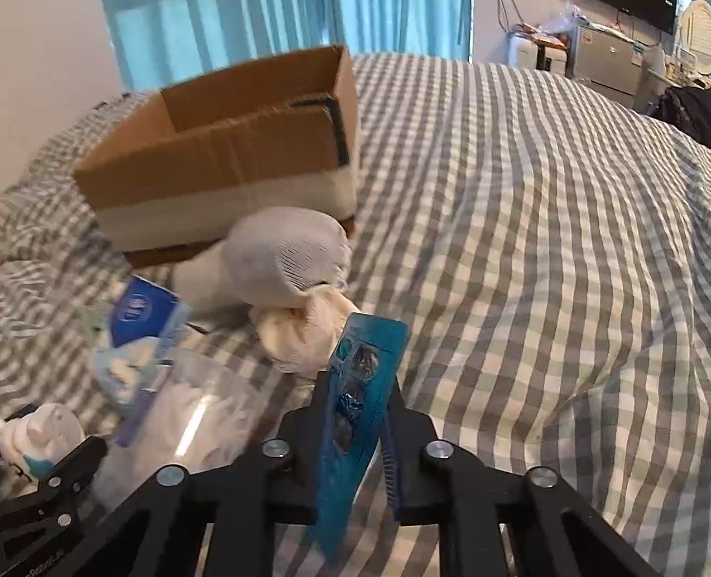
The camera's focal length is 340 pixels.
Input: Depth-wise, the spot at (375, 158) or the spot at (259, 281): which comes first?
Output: The spot at (259, 281)
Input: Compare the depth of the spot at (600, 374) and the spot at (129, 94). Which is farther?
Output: The spot at (129, 94)
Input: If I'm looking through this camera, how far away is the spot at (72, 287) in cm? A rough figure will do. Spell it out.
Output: Twenty-four centimetres
